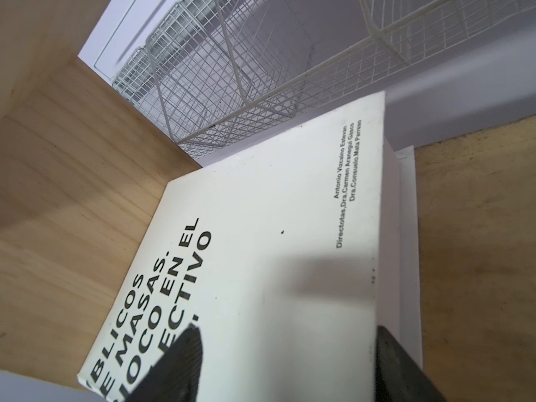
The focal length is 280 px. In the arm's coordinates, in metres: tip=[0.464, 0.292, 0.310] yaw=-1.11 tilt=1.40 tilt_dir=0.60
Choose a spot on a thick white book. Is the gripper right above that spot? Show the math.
Thick white book: at (258, 262)
Where the gripper would land: (297, 353)
Error right in the image ≈ -0.018 m
Error up in the image ≈ 0.042 m
Image right, in the arm's axes = (cos(yaw), sin(yaw)) = (cos(-1.11), sin(-1.11)) = (0.445, -0.896)
Image up, in the arm's axes = (-sin(yaw), cos(yaw)) = (0.896, 0.445)
Move = error right × image right + error up × image up = -0.018 × (0.445, -0.896) + 0.042 × (0.896, 0.445) = (0.030, 0.035) m
New position = tip + move = (0.464, 0.292) + (0.030, 0.035) = (0.494, 0.327) m
Distance to move = √(0.030² + 0.035²) = 0.046 m
Lined up (within 0.02 m)? 0.046 ≥ 0.02, so no
